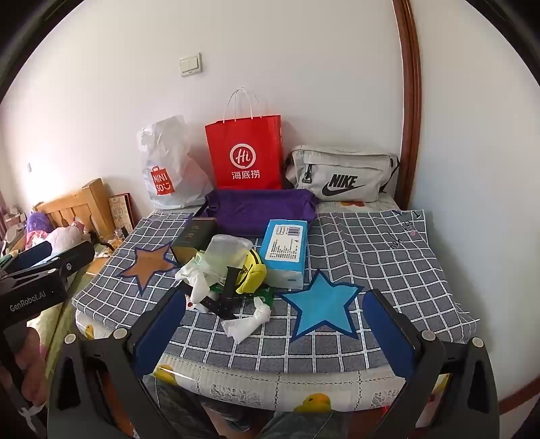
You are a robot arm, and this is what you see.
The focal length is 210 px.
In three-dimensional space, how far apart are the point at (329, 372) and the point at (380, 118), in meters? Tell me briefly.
My estimate is 0.789 m.

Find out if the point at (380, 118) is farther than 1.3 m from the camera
Nope

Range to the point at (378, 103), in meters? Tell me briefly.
I'd estimate 0.589 m.

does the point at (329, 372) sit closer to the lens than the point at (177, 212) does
Yep

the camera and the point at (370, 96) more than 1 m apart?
Nope

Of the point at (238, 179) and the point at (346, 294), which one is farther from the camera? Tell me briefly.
I'd go with the point at (238, 179).

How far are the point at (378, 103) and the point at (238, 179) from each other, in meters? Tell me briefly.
roughly 0.589 m

